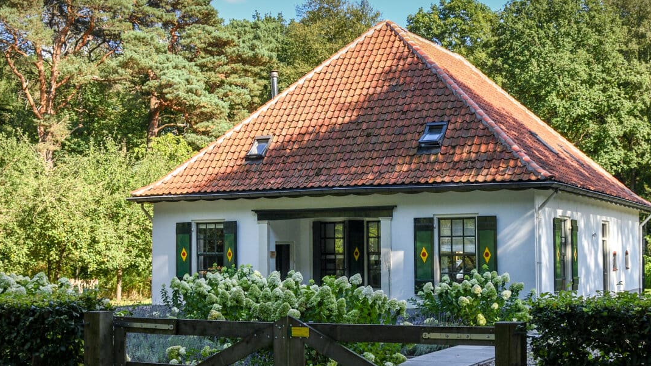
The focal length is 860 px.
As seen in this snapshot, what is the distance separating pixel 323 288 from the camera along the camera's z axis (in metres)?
10.4

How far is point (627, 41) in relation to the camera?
38380 mm

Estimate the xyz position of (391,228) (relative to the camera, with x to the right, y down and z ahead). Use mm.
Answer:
(1254, 864, 16277)

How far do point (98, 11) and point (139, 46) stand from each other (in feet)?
7.33

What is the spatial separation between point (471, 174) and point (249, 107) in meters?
23.8

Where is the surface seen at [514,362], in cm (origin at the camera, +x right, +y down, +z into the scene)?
(130, 123, 587)

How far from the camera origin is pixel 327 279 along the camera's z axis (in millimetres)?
11030

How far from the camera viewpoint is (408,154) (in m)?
16.3

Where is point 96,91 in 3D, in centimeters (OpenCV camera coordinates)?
(-985, -397, 3785)

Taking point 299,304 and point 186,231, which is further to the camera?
point 186,231

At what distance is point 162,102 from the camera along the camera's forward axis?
1416 inches

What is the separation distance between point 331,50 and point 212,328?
115 ft

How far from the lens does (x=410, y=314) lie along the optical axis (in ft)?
50.7

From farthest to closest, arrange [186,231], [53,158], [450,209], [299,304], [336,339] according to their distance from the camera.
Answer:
[53,158] > [186,231] > [450,209] > [299,304] > [336,339]

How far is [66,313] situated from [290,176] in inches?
389

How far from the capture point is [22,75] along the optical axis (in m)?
35.1

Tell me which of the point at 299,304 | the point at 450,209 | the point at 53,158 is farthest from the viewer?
the point at 53,158

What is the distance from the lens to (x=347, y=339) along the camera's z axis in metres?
6.59

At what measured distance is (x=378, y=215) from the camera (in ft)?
53.7

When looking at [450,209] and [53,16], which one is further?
[53,16]

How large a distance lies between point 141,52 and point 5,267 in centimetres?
1147

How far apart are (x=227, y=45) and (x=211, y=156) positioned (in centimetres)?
1979
